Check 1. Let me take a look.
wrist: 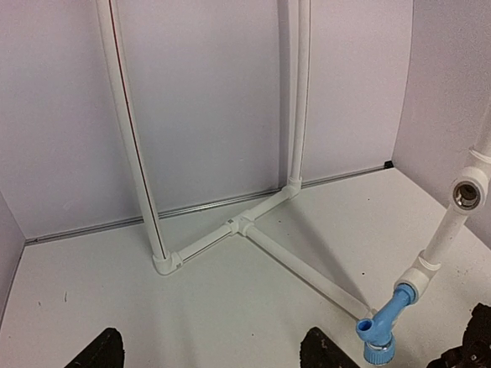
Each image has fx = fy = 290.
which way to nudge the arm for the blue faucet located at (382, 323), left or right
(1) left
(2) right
2
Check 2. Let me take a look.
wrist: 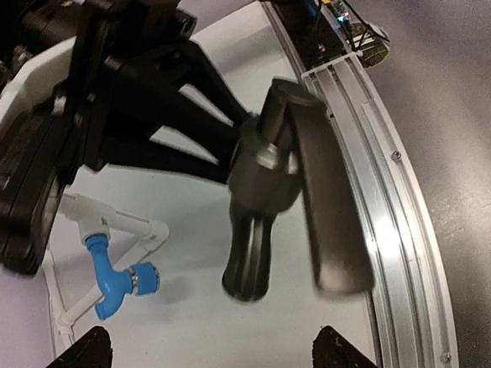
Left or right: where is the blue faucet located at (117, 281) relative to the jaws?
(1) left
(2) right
1
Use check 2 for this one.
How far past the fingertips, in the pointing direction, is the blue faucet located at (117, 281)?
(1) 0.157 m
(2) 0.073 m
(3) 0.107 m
1
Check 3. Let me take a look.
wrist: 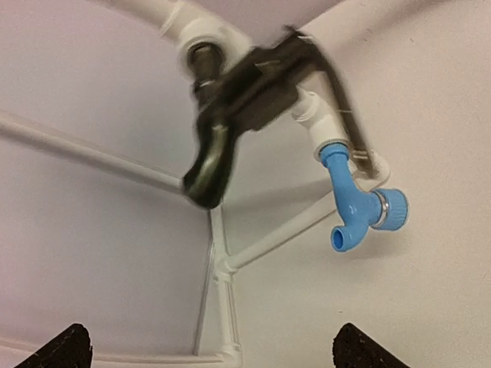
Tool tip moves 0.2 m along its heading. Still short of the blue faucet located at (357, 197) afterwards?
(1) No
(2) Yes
1
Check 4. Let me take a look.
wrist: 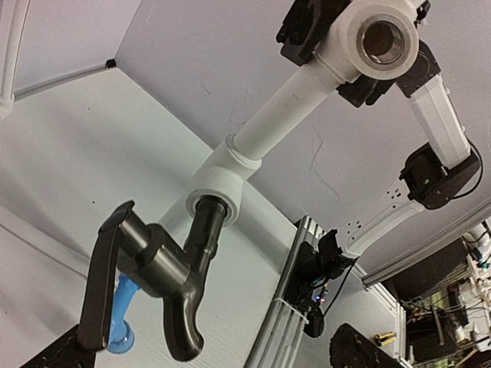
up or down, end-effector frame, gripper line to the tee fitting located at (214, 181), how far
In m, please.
0.013 m up
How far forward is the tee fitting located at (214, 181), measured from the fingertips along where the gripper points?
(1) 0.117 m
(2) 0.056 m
1
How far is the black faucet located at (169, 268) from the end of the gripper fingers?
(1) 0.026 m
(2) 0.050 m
2
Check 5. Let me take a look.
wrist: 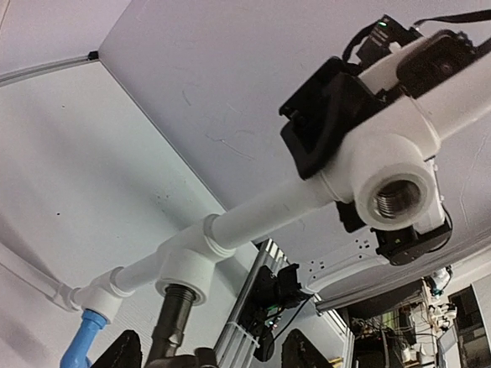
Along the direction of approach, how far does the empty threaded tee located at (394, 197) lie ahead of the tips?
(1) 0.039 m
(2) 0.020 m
1
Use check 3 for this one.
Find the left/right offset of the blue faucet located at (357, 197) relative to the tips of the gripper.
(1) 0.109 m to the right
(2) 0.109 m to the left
1
